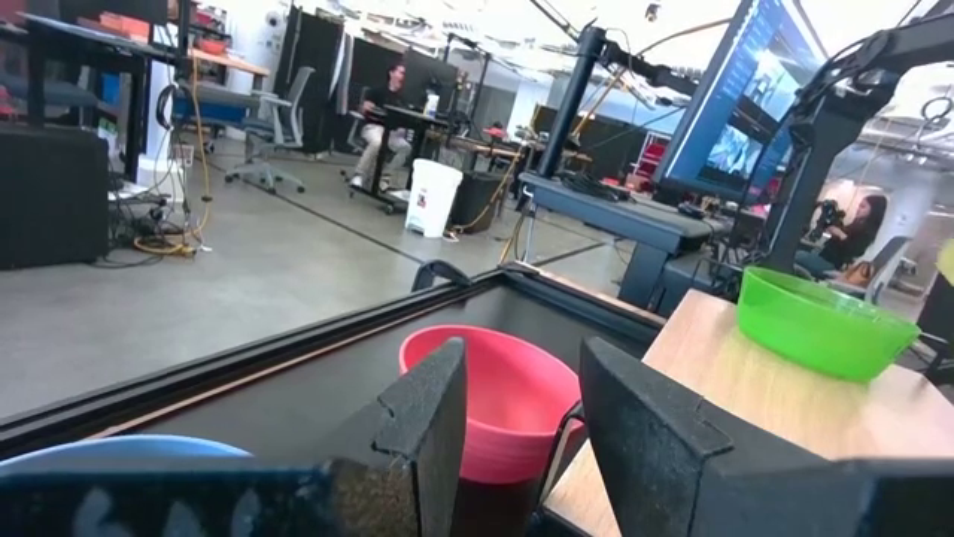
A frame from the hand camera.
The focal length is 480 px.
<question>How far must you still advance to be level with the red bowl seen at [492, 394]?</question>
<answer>10.6 inches</answer>
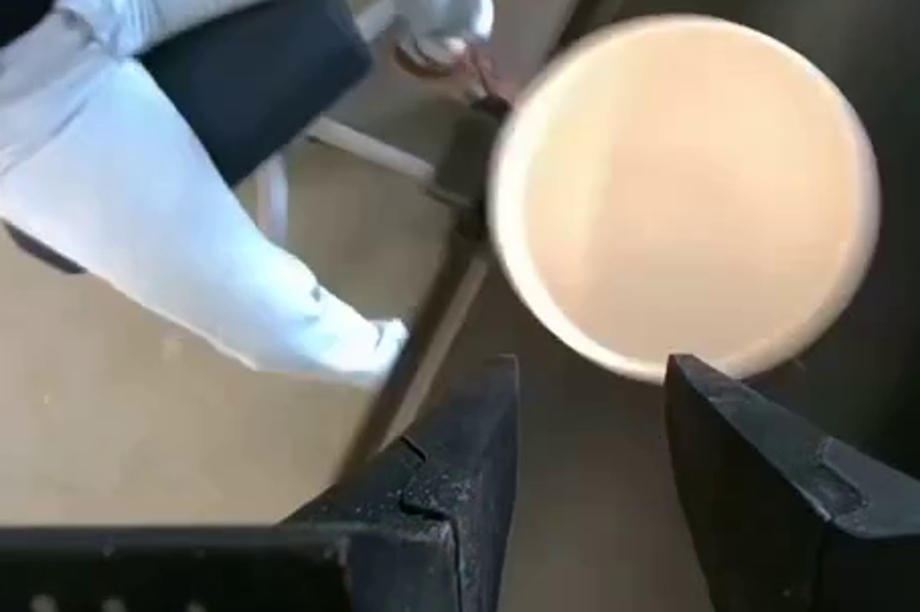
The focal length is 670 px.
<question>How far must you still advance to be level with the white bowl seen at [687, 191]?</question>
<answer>8.8 inches</answer>
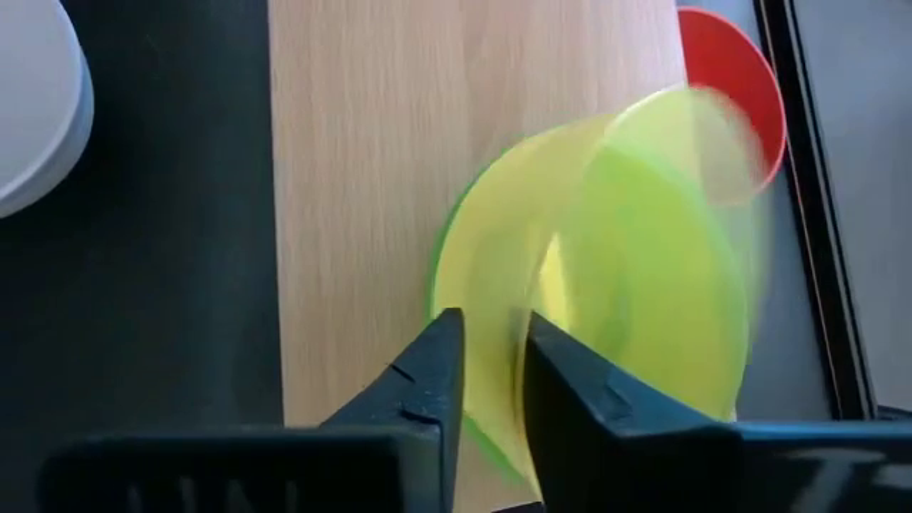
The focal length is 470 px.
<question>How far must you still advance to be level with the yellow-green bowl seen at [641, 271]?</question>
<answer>1.3 inches</answer>
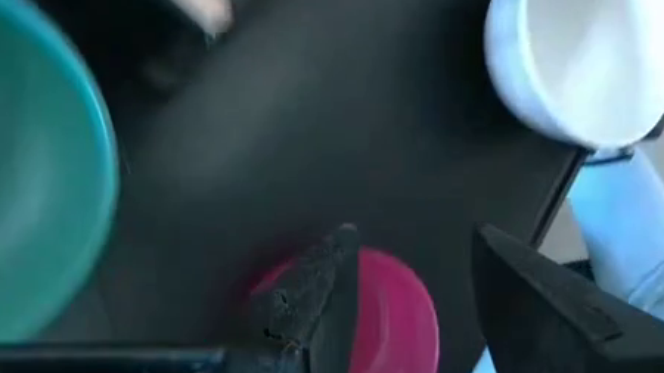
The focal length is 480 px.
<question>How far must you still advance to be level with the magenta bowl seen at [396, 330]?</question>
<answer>5.7 inches</answer>
